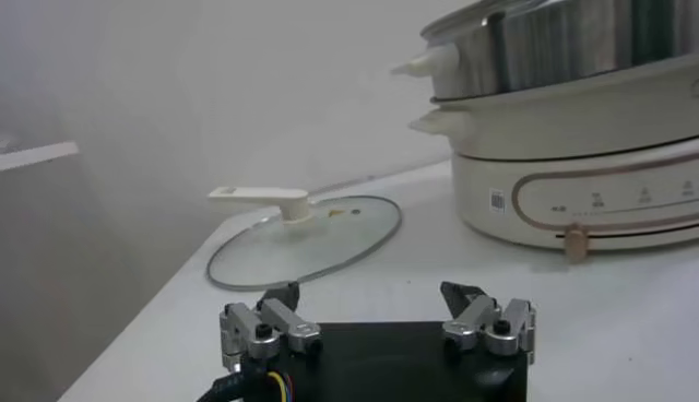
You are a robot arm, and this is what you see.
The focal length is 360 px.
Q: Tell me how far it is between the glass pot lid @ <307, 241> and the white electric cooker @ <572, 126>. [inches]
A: 13.4 inches.
